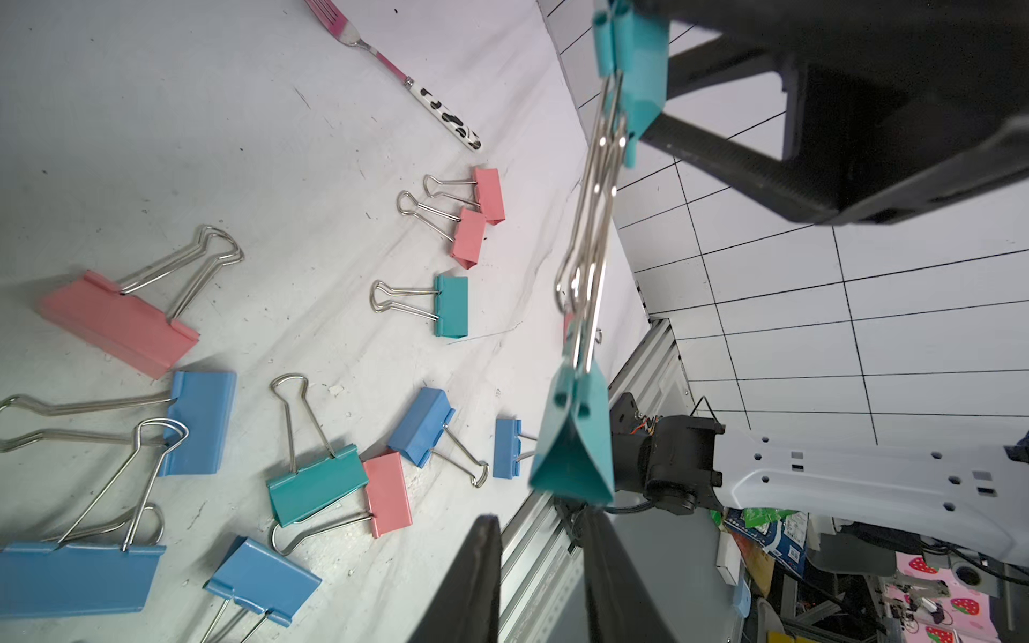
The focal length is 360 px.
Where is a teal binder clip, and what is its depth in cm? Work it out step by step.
Location: (302, 492)
Endpoints: (276, 378), (325, 507)
Apparent size = sqrt((325 - 276)^2 + (507 - 378)^2) = 138 px
Real size ≈ 8.0 cm
Depth = focal length * real size / apparent size = 360 * 8.0 / 138 = 20.9 cm
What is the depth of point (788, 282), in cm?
52.4
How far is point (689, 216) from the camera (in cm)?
56.0
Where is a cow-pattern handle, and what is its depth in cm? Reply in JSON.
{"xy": [419, 92], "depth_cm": 31.9}
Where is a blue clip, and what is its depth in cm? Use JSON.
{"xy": [201, 391], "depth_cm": 18.9}
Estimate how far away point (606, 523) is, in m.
0.088
